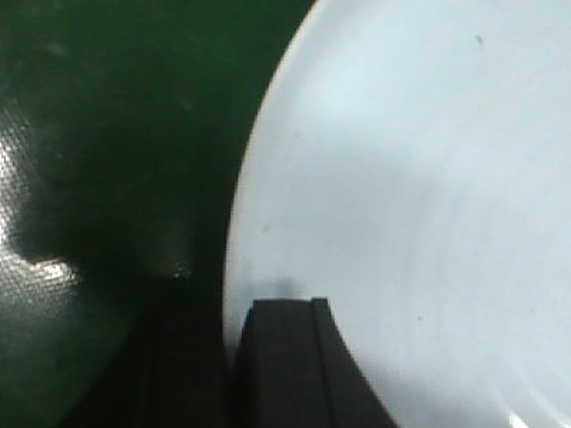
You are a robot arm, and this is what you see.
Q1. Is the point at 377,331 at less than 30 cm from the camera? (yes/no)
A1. yes

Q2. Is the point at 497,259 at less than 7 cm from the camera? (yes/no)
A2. no

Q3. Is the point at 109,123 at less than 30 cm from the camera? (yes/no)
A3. yes

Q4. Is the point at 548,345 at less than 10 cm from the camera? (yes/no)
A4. no

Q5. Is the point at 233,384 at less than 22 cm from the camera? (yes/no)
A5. yes

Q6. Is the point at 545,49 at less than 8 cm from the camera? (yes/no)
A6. no

